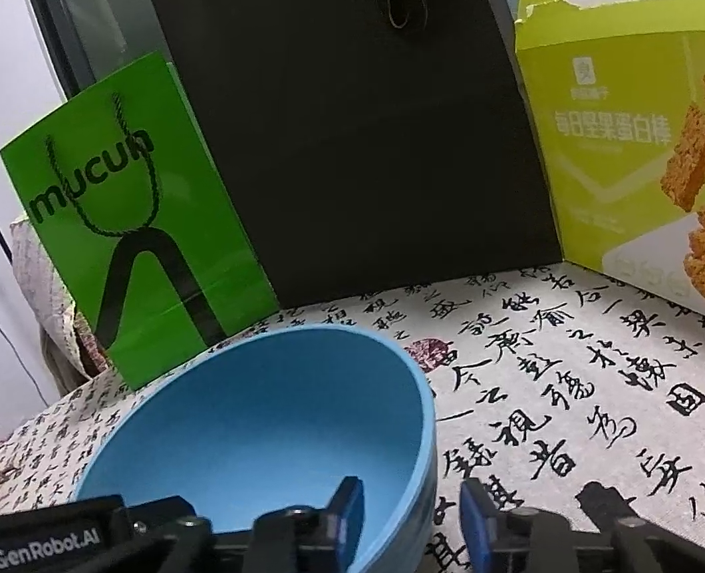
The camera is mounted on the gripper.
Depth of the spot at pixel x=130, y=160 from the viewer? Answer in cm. 39.9 cm
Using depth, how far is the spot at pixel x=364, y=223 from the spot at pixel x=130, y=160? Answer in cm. 21.7 cm
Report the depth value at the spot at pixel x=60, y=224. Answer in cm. 39.8 cm
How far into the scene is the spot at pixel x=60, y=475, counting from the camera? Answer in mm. 370 mm
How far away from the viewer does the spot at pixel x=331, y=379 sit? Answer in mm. 192 mm
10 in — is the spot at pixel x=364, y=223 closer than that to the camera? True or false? false
